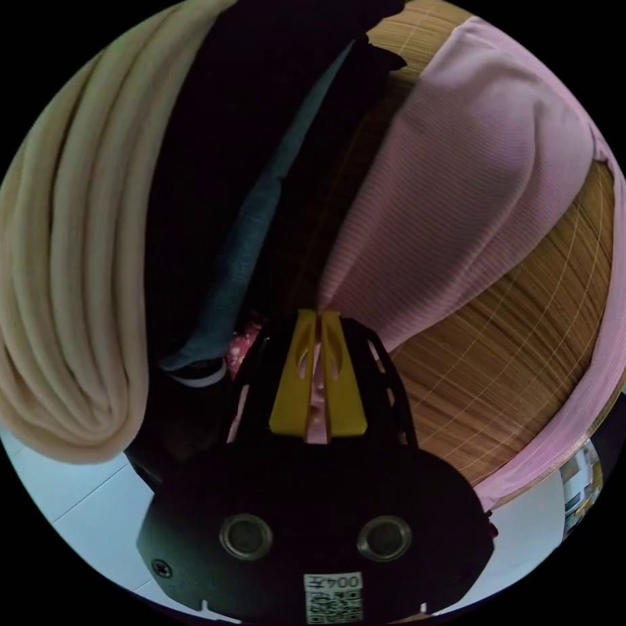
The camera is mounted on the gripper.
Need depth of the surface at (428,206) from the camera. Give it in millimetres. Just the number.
136
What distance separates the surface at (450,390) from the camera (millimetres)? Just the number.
172
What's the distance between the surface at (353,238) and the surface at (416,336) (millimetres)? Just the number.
115
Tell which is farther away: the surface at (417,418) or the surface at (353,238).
surface at (417,418)
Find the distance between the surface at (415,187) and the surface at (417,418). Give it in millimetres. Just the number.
259
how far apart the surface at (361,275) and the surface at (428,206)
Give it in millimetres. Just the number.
93
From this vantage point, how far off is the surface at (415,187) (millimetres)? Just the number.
137
